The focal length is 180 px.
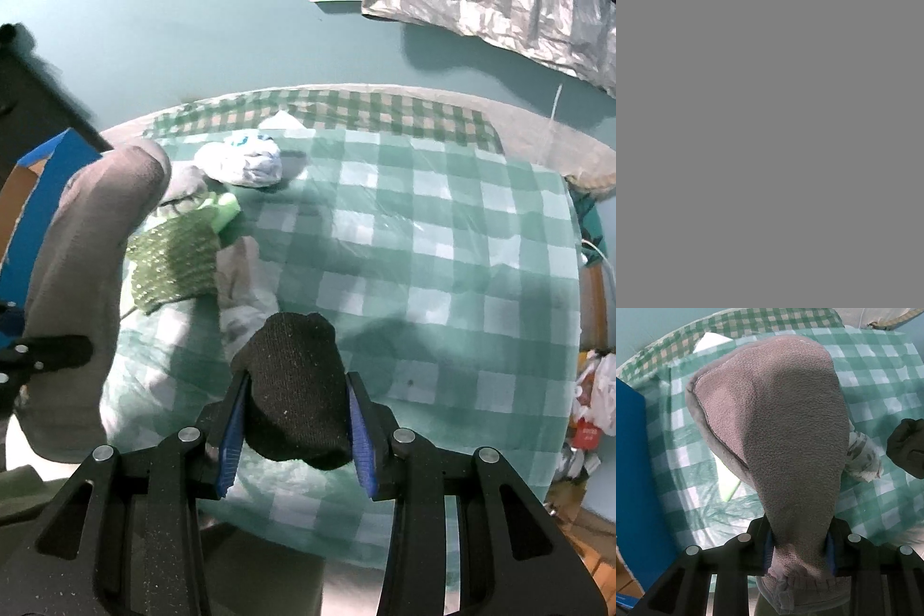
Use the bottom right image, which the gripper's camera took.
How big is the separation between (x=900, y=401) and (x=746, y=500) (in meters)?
0.304

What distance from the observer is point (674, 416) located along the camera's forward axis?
0.238 meters

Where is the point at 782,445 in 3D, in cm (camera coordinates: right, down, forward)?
(0.6, -0.8, 8.9)

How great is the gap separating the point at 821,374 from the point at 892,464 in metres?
0.215

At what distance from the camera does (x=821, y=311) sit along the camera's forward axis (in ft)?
1.905

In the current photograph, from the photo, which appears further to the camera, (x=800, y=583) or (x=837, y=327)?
(x=837, y=327)

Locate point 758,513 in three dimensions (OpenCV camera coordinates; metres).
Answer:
(-0.016, 0.068, 0.226)

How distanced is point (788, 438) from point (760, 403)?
2.6 cm

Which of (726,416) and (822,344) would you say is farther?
(822,344)

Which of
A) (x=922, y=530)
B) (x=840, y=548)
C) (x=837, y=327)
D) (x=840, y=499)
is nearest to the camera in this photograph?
(x=840, y=548)

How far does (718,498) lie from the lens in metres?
0.228

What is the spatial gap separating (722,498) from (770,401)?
17.1cm

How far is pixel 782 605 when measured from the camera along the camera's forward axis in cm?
8.7

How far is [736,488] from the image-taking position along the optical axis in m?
0.228

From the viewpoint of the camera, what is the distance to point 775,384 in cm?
9.4

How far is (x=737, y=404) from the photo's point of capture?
0.097 m

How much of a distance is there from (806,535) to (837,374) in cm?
25.2

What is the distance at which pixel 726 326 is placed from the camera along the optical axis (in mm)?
580

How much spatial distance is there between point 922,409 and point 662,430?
460 millimetres

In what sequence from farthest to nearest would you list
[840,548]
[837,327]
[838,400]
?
[837,327] → [838,400] → [840,548]

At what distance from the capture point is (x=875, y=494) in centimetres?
22.2

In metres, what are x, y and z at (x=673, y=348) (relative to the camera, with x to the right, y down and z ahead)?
(-0.483, -0.518, 0.601)
